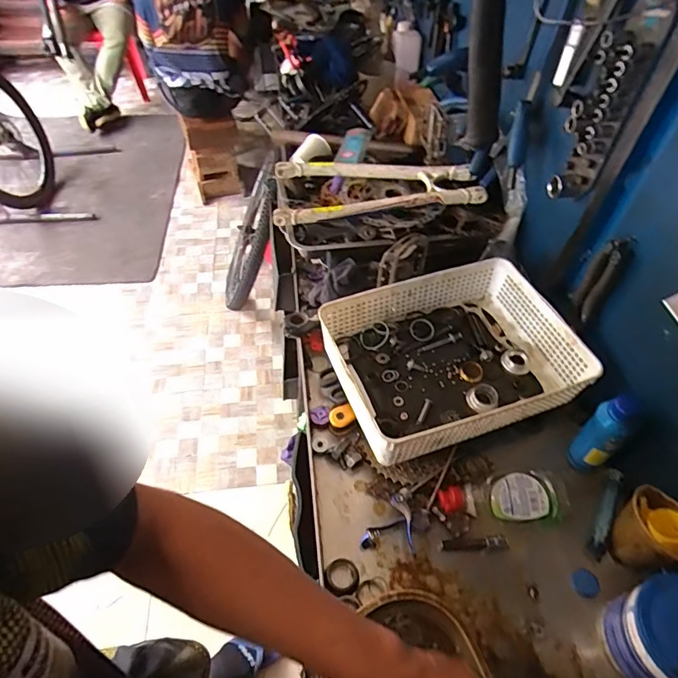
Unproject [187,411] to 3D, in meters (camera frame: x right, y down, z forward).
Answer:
(-0.547, 0.263, 1.635)

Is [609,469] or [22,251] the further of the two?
[22,251]

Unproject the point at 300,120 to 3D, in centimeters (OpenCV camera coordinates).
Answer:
(-9.9, -56.9, 118.2)

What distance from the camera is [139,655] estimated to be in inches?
18.82

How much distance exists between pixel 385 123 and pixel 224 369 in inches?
42.35

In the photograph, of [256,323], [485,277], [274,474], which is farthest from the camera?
[256,323]

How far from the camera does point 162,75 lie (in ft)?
6.410

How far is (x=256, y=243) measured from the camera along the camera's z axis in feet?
5.548

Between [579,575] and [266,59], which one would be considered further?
[266,59]

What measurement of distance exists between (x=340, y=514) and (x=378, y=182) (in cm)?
61.4

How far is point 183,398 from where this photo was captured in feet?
5.554

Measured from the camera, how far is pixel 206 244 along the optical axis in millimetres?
2216

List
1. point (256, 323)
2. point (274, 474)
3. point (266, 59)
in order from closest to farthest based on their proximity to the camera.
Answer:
1. point (274, 474)
2. point (256, 323)
3. point (266, 59)

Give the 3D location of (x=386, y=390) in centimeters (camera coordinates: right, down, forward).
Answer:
(7.0, 7.6, 66.7)

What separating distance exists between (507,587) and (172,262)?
198.8cm

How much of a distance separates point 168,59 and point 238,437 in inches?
63.38

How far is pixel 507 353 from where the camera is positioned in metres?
0.697

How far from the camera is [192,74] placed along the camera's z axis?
1987 mm

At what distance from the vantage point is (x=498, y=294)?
0.764 metres

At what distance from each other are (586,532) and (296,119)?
3.668 ft

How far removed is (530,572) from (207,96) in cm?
220.6

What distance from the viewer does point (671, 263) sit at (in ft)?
1.831

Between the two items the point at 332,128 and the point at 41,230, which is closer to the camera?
the point at 332,128
